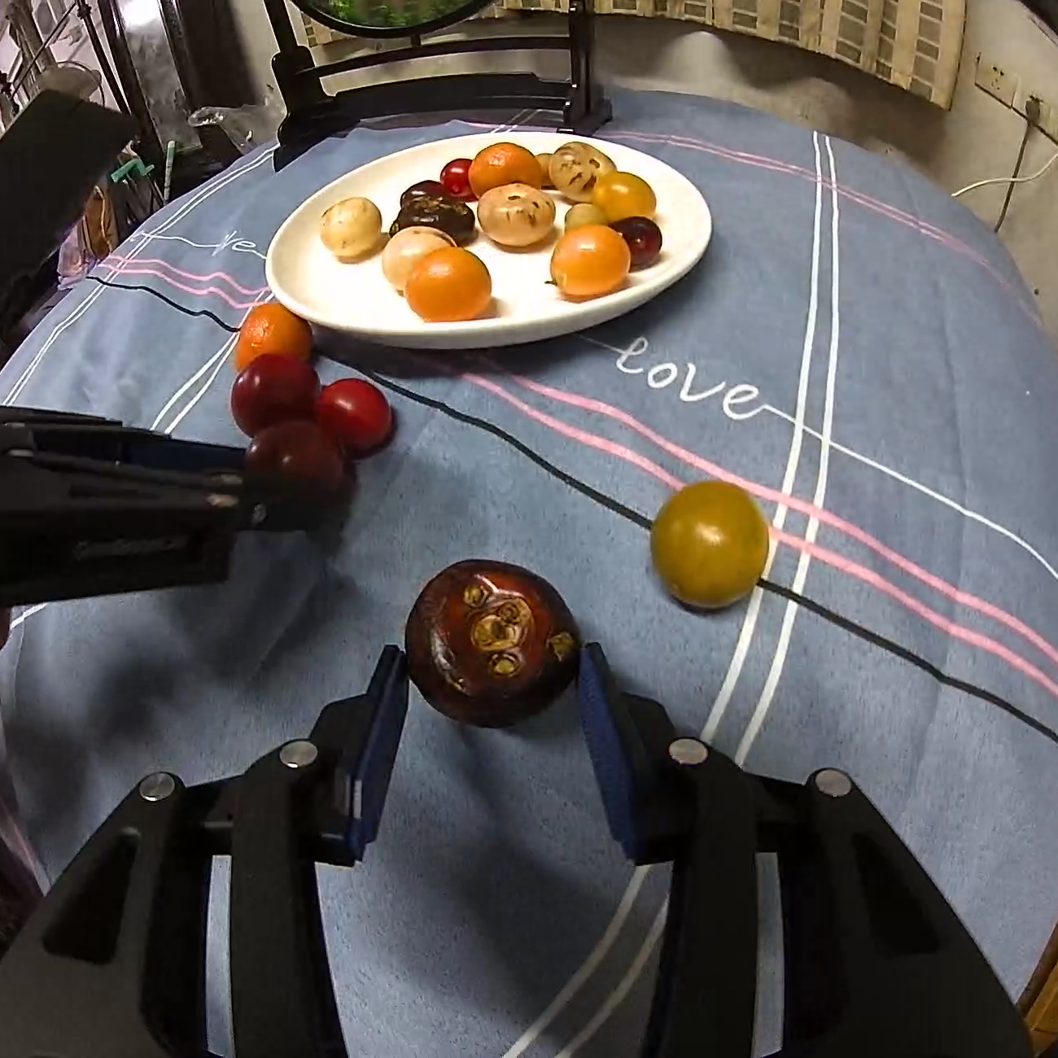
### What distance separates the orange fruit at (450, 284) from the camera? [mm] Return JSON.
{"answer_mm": 195}

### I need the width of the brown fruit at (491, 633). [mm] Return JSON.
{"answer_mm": 41}

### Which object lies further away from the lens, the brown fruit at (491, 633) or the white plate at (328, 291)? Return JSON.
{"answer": "white plate"}

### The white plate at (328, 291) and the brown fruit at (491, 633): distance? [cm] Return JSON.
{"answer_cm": 22.9}

